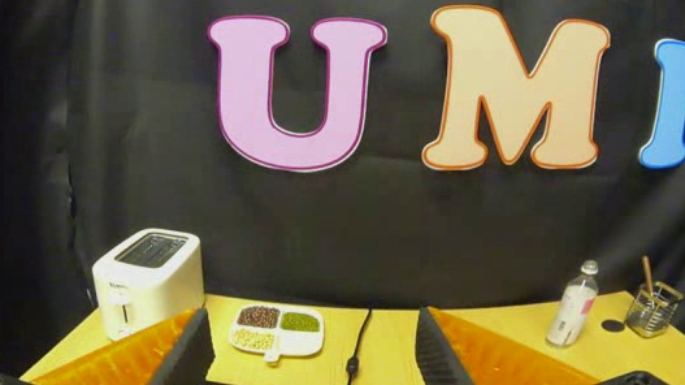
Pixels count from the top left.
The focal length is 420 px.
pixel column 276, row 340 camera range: 0.633 metres
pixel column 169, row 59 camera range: 0.630 metres
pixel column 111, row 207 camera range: 0.701 metres
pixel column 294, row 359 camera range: 0.600 metres
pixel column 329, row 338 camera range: 0.663 metres
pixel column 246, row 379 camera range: 0.538 metres
